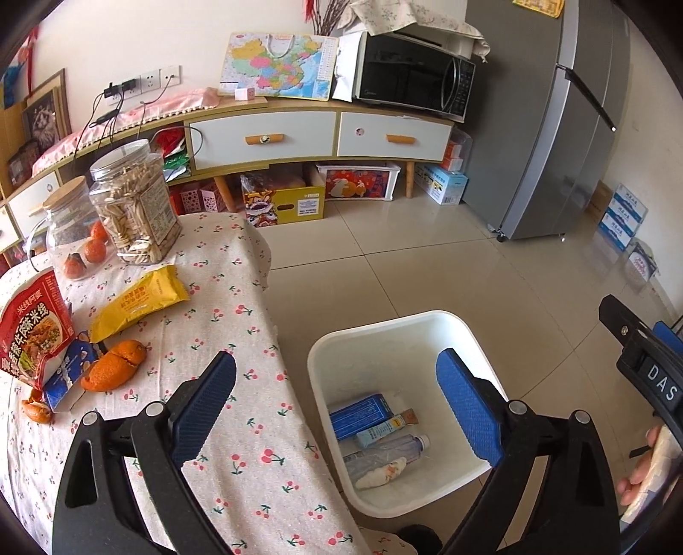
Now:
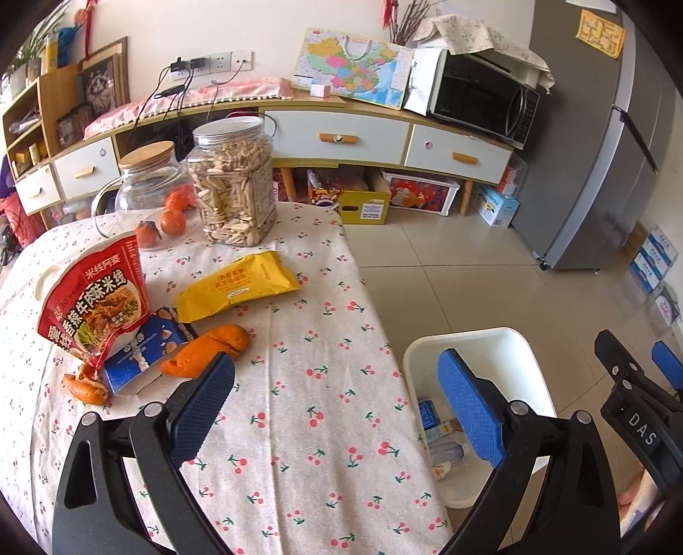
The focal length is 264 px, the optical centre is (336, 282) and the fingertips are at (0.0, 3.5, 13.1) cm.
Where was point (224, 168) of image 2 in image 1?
[115, 196]
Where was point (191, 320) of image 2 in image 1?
[99, 340]
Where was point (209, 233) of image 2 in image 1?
[121, 256]
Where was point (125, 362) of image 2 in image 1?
[58, 383]
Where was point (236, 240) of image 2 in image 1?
[141, 259]
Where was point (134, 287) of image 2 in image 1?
[55, 316]
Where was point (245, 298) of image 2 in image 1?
[139, 314]
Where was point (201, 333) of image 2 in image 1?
[108, 350]
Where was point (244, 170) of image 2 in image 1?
[132, 194]
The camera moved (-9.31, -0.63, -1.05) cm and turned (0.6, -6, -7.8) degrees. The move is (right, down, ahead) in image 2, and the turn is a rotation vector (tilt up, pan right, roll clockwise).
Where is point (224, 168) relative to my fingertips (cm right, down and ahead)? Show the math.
Same point in image 1: (115, 196)
Lens distortion: too large to triangulate
Depth ~ 24.4 cm
Right of the camera ~ -11.9 cm
Down from the camera ~ -12.1 cm
Offset = (right, down, depth) - fingertips = (-11.9, -12.1, 24.4) - (0.0, 3.5, 13.1) = (-11.9, -15.6, 11.3) cm
Between the fingers? no
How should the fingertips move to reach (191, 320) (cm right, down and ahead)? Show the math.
Same point in image 1: (99, 340)
Lens distortion: too large to triangulate
Depth ~ 21.5 cm
Right of the camera ~ -13.3 cm
Down from the camera ~ 3.5 cm
Offset = (right, down, depth) - fingertips = (-13.3, 3.5, 21.5) - (0.0, 3.5, 13.1) = (-13.3, 0.0, 8.4) cm
Between the fingers? no
